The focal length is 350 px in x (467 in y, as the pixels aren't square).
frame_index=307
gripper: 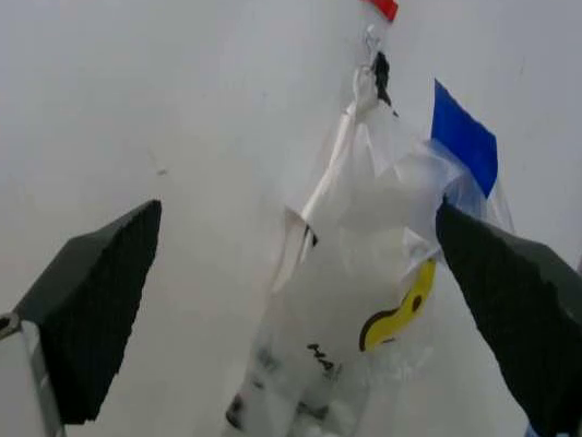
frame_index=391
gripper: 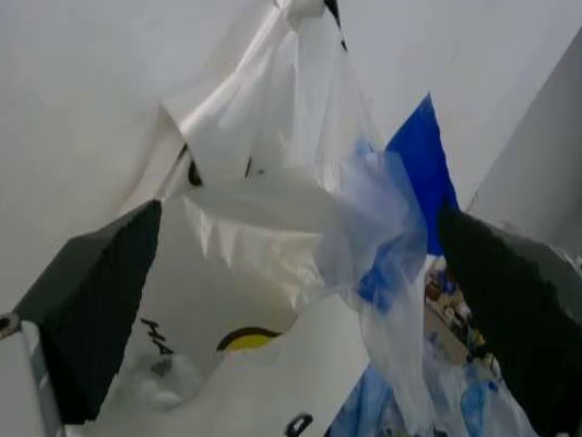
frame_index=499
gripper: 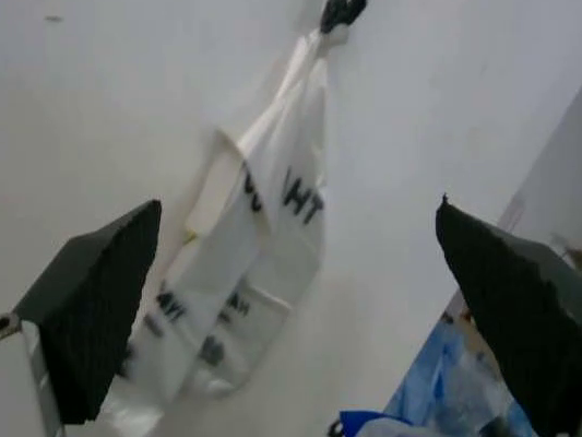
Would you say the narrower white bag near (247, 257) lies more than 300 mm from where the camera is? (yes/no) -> yes
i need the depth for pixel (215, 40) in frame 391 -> The range from the camera to pixel (215, 40) in frame 391 is 329 mm.
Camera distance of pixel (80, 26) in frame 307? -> The distance from the camera to pixel (80, 26) in frame 307 is 379 mm.
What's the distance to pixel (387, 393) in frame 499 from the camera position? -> Pixel (387, 393) in frame 499 has a depth from the camera of 763 mm.
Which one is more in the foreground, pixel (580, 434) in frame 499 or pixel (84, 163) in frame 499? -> Between pixel (84, 163) in frame 499 and pixel (580, 434) in frame 499, the nearer to the camera turns out to be pixel (580, 434) in frame 499.
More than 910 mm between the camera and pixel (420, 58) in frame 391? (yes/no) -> no
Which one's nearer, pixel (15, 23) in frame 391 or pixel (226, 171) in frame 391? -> Of pixel (15, 23) in frame 391 and pixel (226, 171) in frame 391, the shallower in depth is pixel (15, 23) in frame 391.
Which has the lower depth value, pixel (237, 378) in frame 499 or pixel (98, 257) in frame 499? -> In the comparison between pixel (237, 378) in frame 499 and pixel (98, 257) in frame 499, the closer to the camera is pixel (98, 257) in frame 499.
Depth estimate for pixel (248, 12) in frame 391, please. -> In camera coordinates, pixel (248, 12) in frame 391 has a depth of 335 mm.
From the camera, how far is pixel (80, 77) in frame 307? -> Seen from the camera, pixel (80, 77) in frame 307 lies at a depth of 388 mm.
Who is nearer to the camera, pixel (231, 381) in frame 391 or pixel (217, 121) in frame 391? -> Between pixel (231, 381) in frame 391 and pixel (217, 121) in frame 391, the one more in the foreground is pixel (217, 121) in frame 391.
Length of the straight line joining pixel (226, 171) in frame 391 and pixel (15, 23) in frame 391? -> As the crow flies, pixel (226, 171) in frame 391 to pixel (15, 23) in frame 391 is 187 mm.
